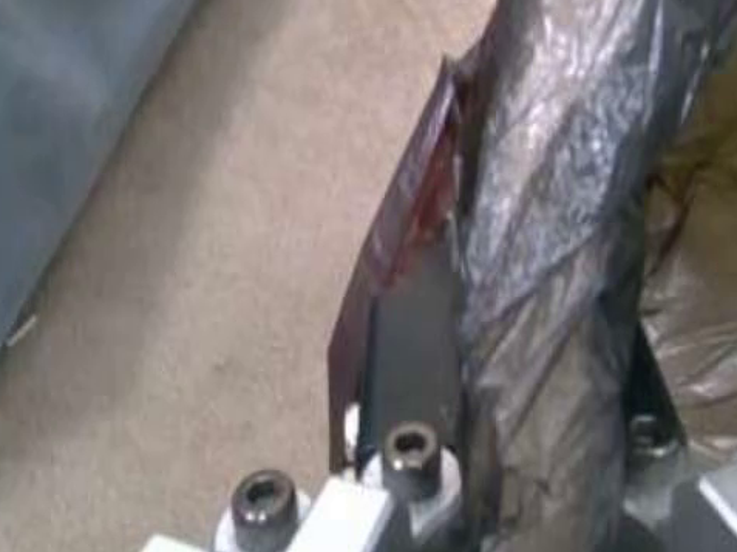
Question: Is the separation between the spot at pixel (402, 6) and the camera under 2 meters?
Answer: yes

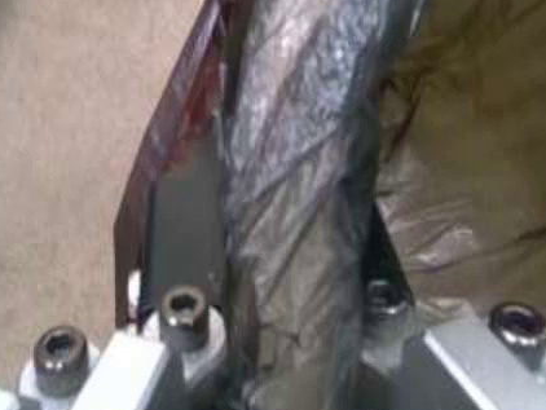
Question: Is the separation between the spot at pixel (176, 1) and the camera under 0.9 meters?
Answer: yes

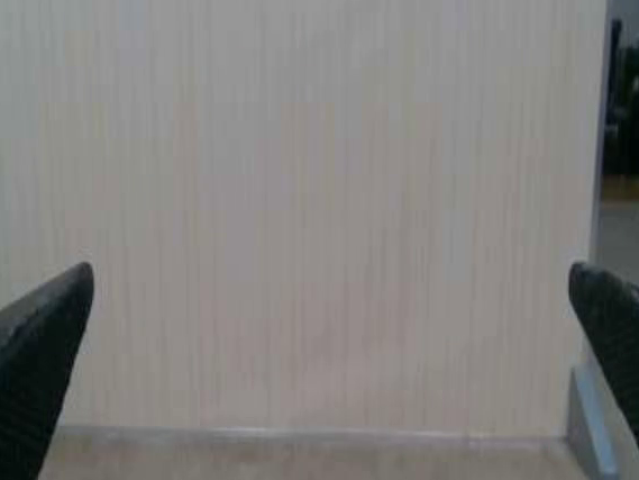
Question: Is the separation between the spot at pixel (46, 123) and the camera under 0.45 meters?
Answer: no

